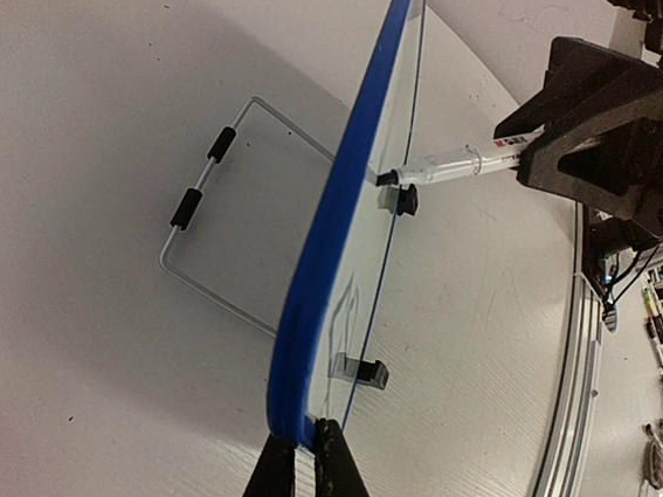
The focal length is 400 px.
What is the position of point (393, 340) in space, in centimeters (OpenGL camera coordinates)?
(4.9, -7.3, -30.8)

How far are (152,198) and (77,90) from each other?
104 mm

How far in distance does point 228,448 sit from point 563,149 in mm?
230

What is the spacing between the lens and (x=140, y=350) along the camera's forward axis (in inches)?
8.11

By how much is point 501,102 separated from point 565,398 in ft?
1.547

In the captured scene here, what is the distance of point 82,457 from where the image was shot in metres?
0.166

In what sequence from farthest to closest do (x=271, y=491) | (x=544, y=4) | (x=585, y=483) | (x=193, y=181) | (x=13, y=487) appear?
(x=544, y=4)
(x=585, y=483)
(x=193, y=181)
(x=13, y=487)
(x=271, y=491)

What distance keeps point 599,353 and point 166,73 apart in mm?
650

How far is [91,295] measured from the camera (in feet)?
0.655

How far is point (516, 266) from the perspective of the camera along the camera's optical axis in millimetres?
450

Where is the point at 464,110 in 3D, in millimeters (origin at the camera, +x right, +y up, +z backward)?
(188, 190, -513)

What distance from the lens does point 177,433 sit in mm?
201

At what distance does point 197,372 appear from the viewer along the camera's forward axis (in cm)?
22.0

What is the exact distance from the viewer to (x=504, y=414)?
35.6 cm

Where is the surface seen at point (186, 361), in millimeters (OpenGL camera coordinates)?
(-85, -68, -219)

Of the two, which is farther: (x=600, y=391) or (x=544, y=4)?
(x=544, y=4)

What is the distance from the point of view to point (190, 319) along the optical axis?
9.01 inches

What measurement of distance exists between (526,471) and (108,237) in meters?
0.447

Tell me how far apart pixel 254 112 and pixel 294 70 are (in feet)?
0.258

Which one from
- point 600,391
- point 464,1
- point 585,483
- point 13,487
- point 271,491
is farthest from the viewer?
point 464,1

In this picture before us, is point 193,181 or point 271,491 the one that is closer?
point 271,491

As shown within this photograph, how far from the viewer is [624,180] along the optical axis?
0.138m

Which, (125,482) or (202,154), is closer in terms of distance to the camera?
(125,482)
